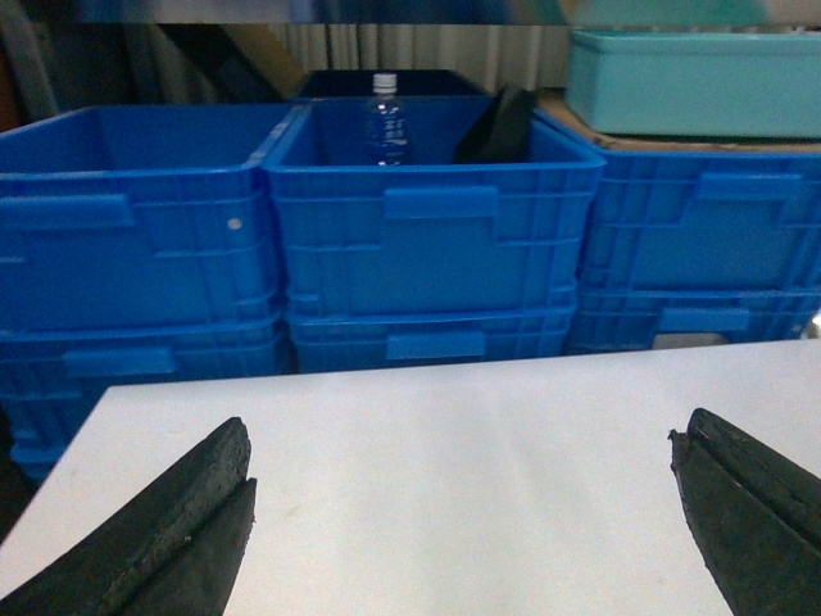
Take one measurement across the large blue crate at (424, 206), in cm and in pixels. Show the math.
Physical span ≈ 28.9 cm
Edge pixels: (277, 209), (587, 203)
Span in pixels = sqrt((587 - 277)^2 + (209 - 203)^2) = 310 px
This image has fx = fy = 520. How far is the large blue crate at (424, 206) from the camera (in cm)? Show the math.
Distance from the camera = focal length * physical span / span in pixels = 520 * 28.9 / 310 = 48.5 cm
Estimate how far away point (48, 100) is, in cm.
68.1
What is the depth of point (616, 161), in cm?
51.2
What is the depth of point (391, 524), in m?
0.380
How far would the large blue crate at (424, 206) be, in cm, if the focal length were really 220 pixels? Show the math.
Distance from the camera = focal length * physical span / span in pixels = 220 * 28.9 / 310 = 20.5 cm
